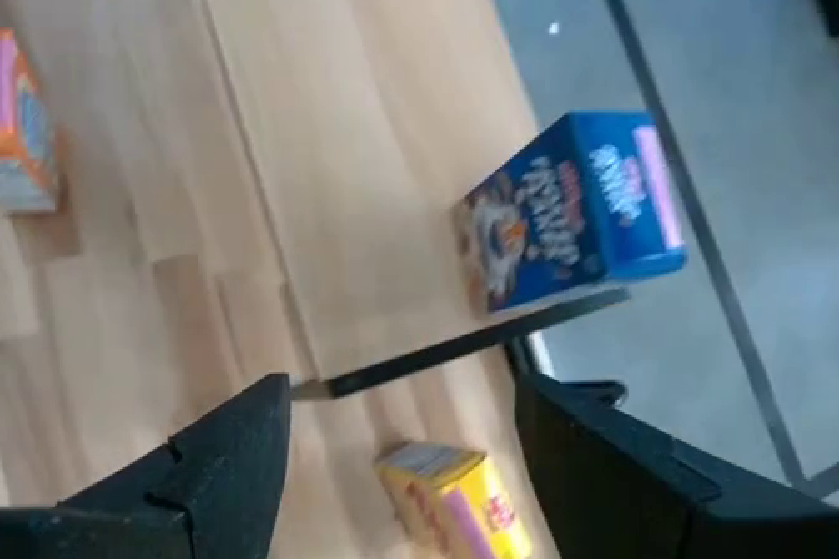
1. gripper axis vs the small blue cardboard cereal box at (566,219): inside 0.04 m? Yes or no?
No
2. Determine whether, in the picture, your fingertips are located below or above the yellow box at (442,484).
In the picture, the fingertips are above the yellow box at (442,484).
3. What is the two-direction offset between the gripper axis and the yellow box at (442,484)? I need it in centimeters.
Move the gripper 4.2 cm to the right and 16.9 cm down.
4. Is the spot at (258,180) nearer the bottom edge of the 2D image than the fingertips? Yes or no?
No.
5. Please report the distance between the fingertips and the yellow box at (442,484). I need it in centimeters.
That's about 25.0 cm.
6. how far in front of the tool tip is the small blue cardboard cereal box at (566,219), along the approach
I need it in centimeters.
14.1 cm from the fingertips.
